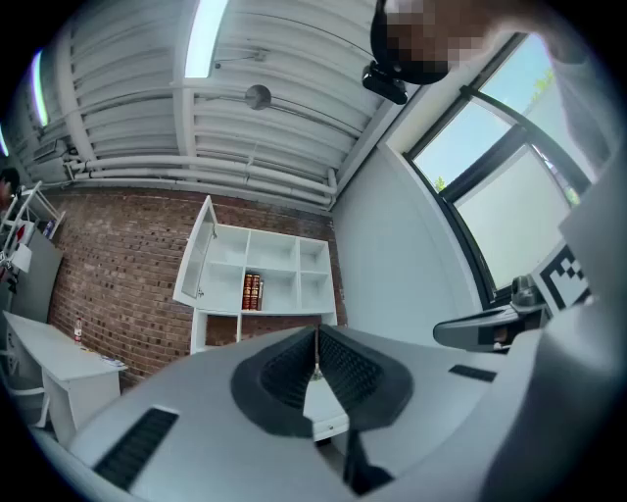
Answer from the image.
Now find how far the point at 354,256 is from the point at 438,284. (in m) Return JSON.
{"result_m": 0.87}
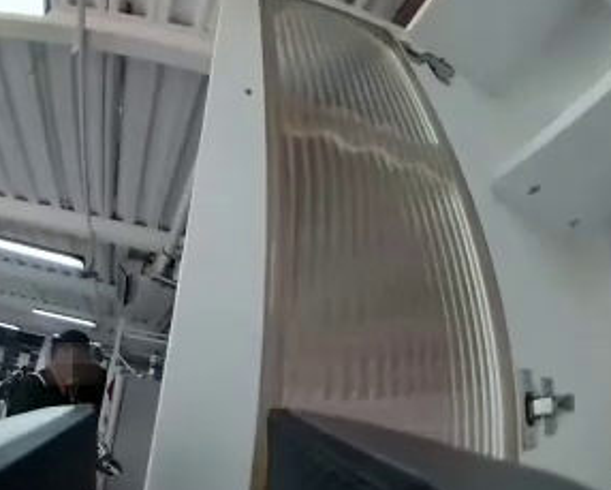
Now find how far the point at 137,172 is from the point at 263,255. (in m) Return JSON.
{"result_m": 2.43}
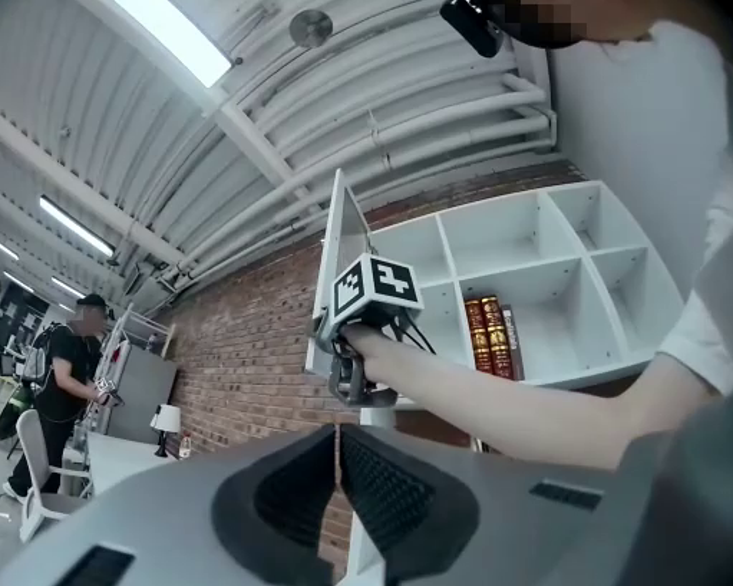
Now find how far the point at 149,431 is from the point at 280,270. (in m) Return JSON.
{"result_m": 1.91}
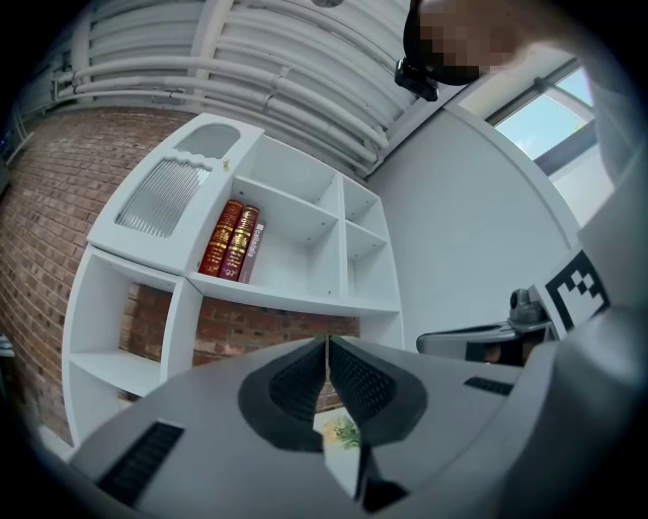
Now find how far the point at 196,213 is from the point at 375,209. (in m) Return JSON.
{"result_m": 0.81}
